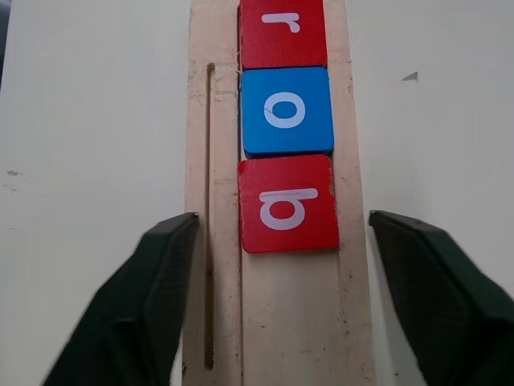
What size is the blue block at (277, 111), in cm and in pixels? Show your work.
Real size ~ 2.9 cm
Edges: (242, 114), (331, 109)
Size in the image = sqrt((331 - 242)**2 + (114 - 109)**2) = 89 px
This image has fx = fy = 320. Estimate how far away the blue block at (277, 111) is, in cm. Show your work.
Distance from the camera = focal length * real size / size in the image = 320 * 2.9 / 89 = 10.4 cm
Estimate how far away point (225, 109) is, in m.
0.110
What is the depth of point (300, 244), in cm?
9.4
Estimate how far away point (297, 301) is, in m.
0.096
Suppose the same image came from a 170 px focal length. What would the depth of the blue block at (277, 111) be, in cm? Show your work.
Distance from the camera = focal length * real size / size in the image = 170 * 2.9 / 89 = 5.5 cm
